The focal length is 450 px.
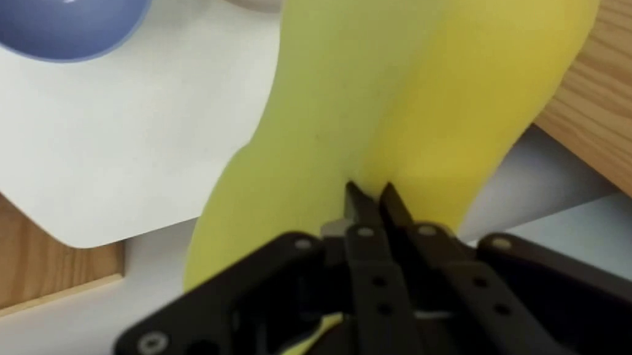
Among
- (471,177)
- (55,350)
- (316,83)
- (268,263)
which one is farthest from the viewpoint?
(55,350)

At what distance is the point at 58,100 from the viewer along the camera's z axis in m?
0.469

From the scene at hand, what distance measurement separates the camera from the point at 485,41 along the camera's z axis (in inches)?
5.97

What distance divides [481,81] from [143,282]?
0.607 meters

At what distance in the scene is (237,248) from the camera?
21.9cm

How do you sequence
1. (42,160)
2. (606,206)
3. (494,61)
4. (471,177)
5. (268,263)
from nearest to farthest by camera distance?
(268,263) < (494,61) < (471,177) < (42,160) < (606,206)

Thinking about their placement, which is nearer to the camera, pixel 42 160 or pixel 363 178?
pixel 363 178

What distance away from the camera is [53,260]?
2.117 ft

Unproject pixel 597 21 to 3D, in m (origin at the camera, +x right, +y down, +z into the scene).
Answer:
(0.289, -0.161, 0.475)

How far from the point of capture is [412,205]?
175mm

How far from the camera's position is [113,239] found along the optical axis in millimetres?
605

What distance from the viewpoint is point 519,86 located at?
0.536 ft

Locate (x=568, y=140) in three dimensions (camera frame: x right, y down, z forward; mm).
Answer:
(313, -47, 576)

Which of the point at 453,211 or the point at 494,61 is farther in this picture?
the point at 453,211

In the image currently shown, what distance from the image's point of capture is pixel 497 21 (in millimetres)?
149

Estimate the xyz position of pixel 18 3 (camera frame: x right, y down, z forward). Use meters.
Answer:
(-0.247, -0.144, 0.356)

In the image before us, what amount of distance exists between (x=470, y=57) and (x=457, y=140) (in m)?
0.030

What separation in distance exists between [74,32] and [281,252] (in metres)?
0.368

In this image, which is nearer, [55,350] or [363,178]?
[363,178]

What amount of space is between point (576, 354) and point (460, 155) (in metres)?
0.102

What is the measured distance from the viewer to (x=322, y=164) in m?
0.187

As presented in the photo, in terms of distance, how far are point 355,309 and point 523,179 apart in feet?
2.402

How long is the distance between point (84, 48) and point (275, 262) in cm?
35.5
